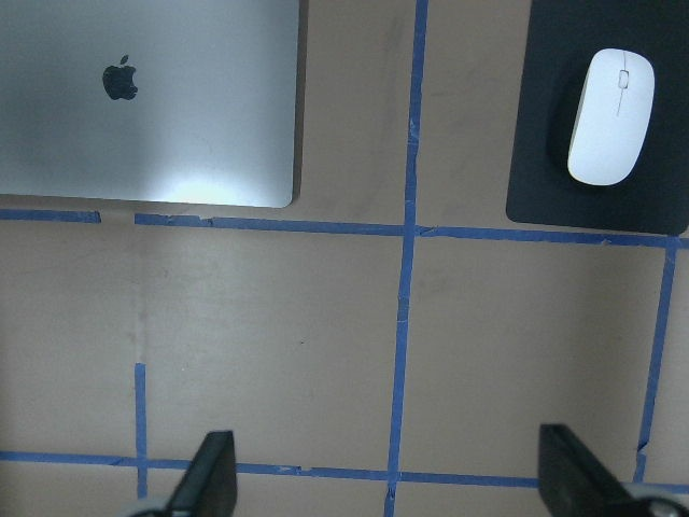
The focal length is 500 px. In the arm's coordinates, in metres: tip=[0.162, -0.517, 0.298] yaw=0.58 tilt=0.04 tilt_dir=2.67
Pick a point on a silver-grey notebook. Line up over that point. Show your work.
Silver-grey notebook: at (151, 109)
Spot straight below the gripper: (367, 296)
Gap right in the picture ≈ -0.184 m
Gap up in the picture ≈ 0.171 m
Picture right, in the arm's axes = (cos(yaw), sin(yaw)) = (cos(0.58), sin(0.58)) = (0.836, 0.548)
Picture up, in the arm's axes = (-sin(yaw), cos(yaw)) = (-0.548, 0.836)
Move = gap right × picture right + gap up × picture up = -0.184 × (0.836, 0.548) + 0.171 × (-0.548, 0.836) = (-0.248, 0.042) m
Target = tip + move = (0.162, -0.517) + (-0.248, 0.042) = (-0.086, -0.475) m
Length of the move = √((-0.248)² + 0.042²) = 0.252 m
Lined up already (within 0.02 m)? 0.252 ≥ 0.02, so no
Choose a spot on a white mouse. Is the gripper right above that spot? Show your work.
White mouse: at (610, 115)
Spot straight below the gripper: (367, 296)
Gap right in the picture ≈ 0.204 m
Gap up in the picture ≈ 0.151 m
Picture right, in the arm's axes = (cos(yaw), sin(yaw)) = (cos(0.58), sin(0.58)) = (0.836, 0.548)
Picture up, in the arm's axes = (-sin(yaw), cos(yaw)) = (-0.548, 0.836)
Move = gap right × picture right + gap up × picture up = 0.204 × (0.836, 0.548) + 0.151 × (-0.548, 0.836) = (0.088, 0.238) m
Target = tip + move = (0.162, -0.517) + (0.088, 0.238) = (0.250, -0.279) m
Length of the move = √(0.088² + 0.238²) = 0.254 m
Lined up (within 0.02 m)? 0.254 ≥ 0.02, so no
